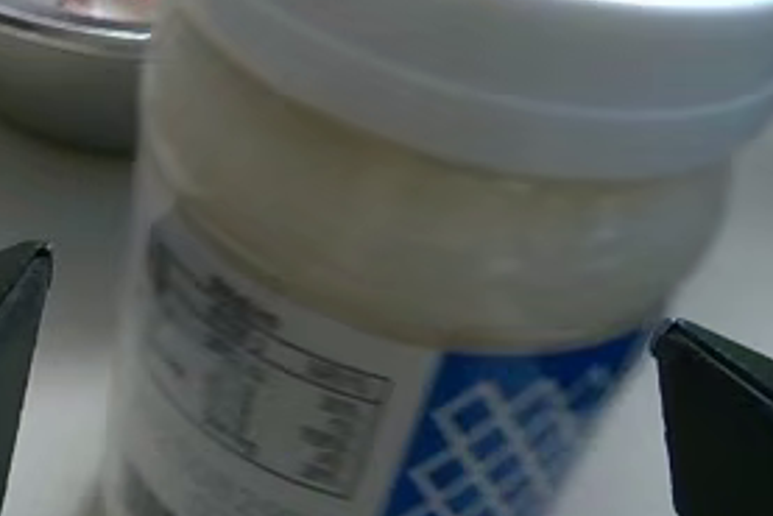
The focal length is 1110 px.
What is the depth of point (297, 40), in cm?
8.8
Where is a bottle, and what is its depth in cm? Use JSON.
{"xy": [425, 202], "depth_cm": 9.1}
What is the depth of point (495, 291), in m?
0.10
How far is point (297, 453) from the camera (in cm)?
11.1
